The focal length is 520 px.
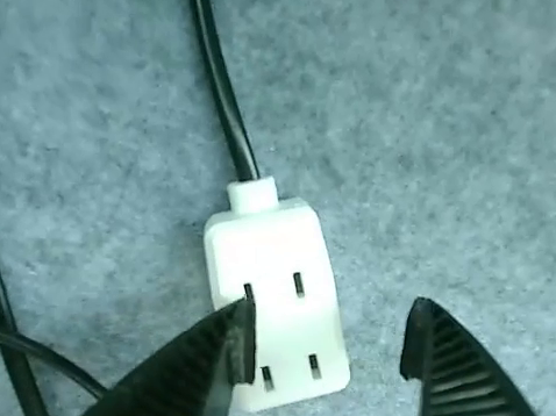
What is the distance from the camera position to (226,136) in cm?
13.2

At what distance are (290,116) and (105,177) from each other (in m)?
0.049

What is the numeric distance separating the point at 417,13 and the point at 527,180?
5.6cm

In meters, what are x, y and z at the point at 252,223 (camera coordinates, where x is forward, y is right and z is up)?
(0.129, -0.006, -0.004)

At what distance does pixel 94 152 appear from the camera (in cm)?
13.1

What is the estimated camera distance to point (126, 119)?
13.0cm

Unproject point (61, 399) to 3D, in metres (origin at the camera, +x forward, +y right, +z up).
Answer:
(0.146, -0.060, -0.053)

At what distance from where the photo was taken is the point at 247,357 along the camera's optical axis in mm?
113

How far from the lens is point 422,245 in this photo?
0.146m

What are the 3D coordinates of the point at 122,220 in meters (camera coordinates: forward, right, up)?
(0.136, -0.040, -0.003)

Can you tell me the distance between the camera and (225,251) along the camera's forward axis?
128mm

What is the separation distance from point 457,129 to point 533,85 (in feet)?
0.075

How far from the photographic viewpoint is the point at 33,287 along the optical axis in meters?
0.138

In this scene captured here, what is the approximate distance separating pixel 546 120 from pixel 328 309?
78 mm

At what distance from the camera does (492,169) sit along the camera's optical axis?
0.143 m

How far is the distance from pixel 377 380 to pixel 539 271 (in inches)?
2.28

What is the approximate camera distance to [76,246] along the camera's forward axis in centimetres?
13.7

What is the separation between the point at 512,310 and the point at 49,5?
5.81 inches
